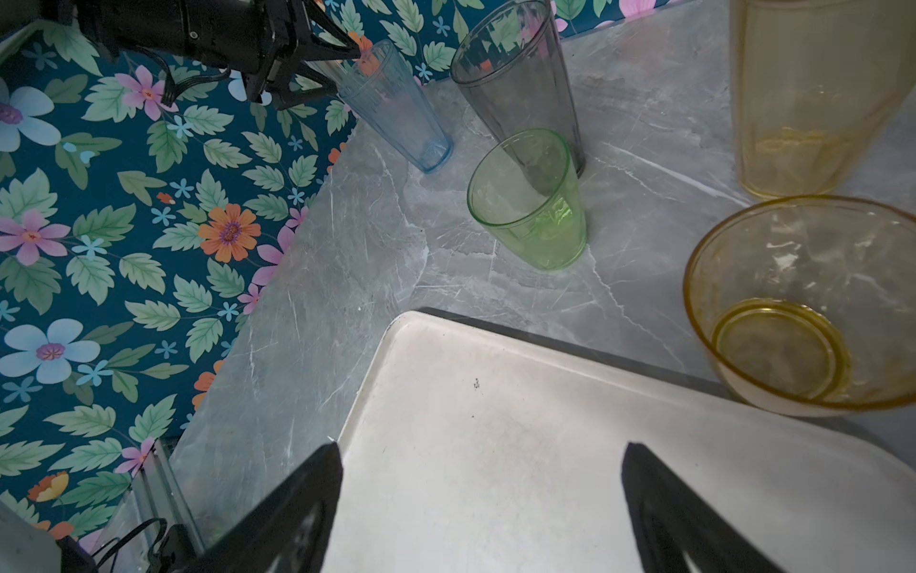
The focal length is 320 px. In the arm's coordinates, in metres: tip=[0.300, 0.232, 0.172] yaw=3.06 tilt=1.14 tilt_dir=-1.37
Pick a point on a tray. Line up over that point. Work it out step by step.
Tray: pixel (491, 426)
Spot straight below the gripper: (603, 483)
Gap right in the image ~ -0.078 m
Gap up in the image ~ 0.040 m
Image right, in the arm's axes = (cos(yaw), sin(yaw)) = (cos(3.06), sin(3.06)) = (-0.997, 0.082)
Image up, in the arm's axes = (-sin(yaw), cos(yaw)) = (-0.082, -0.997)
Move = gap right * image right + gap up * image up = -0.078 * (-0.997, 0.082) + 0.040 * (-0.082, -0.997) = (0.074, -0.046) m
Goal = tip + move = (0.300, 0.232) + (0.074, -0.046) = (0.374, 0.186) m
Distance to move = sqrt(0.074**2 + (-0.046)**2) = 0.087 m
Already lined up (within 0.02 m)? 0.087 >= 0.02, so no
